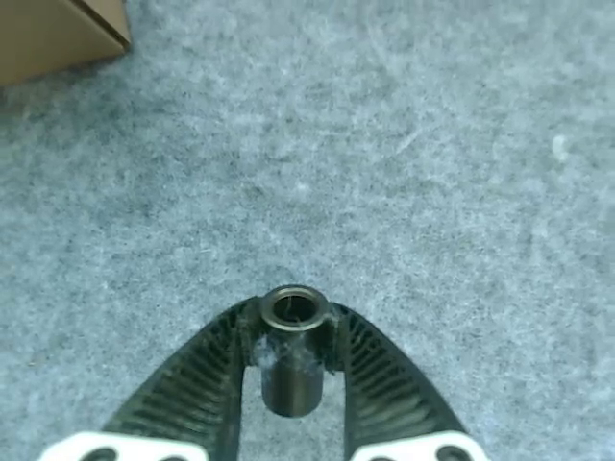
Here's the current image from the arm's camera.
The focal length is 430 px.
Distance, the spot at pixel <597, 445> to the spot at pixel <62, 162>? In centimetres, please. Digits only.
22.5
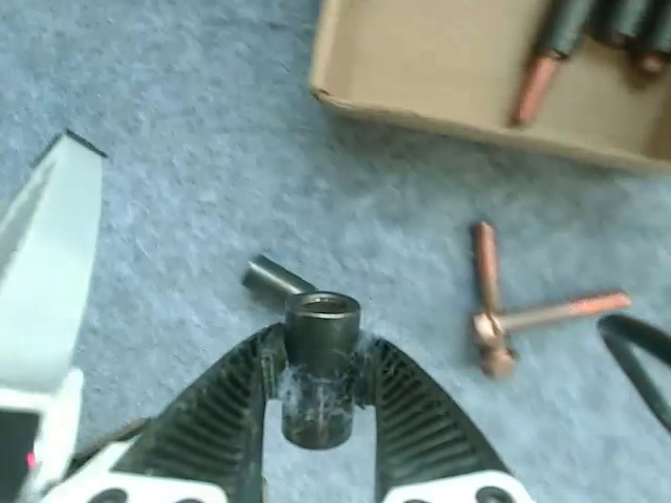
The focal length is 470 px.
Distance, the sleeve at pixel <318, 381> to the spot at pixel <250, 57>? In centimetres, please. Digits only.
16.8
